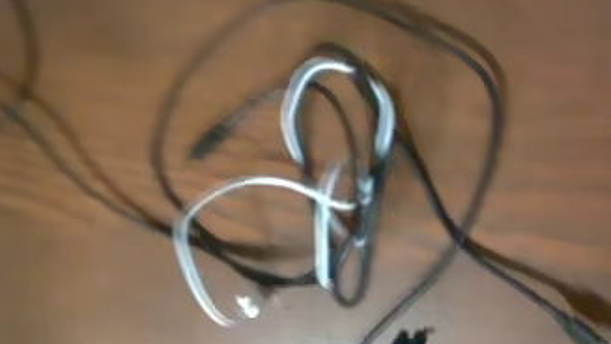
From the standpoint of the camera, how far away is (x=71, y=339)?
467 millimetres

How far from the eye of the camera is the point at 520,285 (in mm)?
375

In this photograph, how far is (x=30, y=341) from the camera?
0.479 metres

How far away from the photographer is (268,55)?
0.428 m

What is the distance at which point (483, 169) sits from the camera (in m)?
0.385

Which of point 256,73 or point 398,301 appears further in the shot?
point 256,73

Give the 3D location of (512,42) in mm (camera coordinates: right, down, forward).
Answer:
(120, -76, 384)

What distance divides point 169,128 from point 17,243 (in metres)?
0.176

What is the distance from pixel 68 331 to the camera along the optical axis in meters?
0.469

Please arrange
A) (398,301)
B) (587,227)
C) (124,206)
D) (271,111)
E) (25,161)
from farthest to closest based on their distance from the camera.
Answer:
(25,161)
(124,206)
(271,111)
(398,301)
(587,227)

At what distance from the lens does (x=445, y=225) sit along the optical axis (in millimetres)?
389

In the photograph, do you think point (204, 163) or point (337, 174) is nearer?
point (337, 174)

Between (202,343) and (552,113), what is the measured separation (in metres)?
0.272

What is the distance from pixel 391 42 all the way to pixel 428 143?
0.069 metres

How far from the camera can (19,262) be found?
48.6 centimetres

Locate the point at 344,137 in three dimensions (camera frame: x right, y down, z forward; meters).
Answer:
(0.024, -0.022, 0.410)

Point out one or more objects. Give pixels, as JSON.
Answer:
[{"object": "white cable", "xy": [264, 180]}]

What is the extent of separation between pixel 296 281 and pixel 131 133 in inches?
6.72
